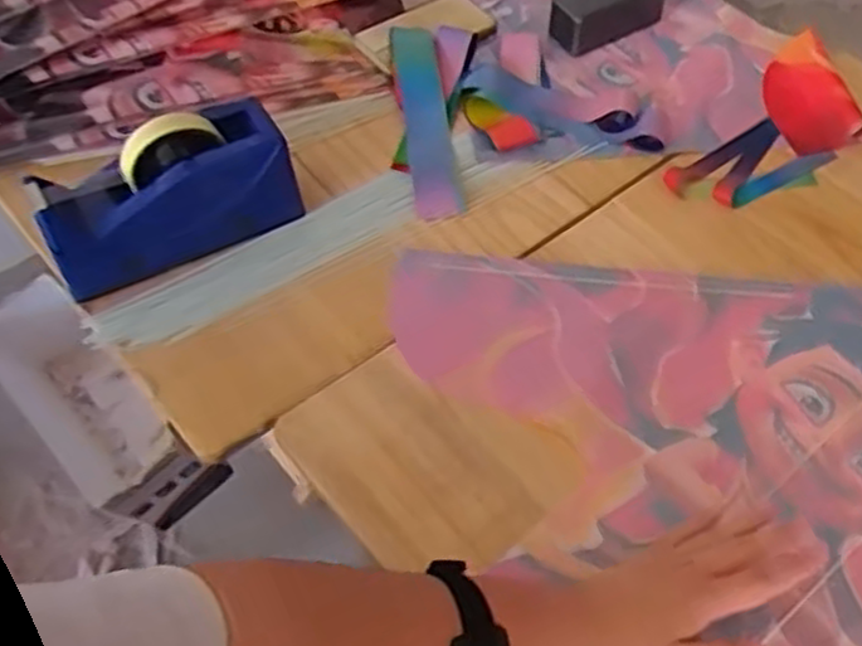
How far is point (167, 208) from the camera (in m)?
0.69
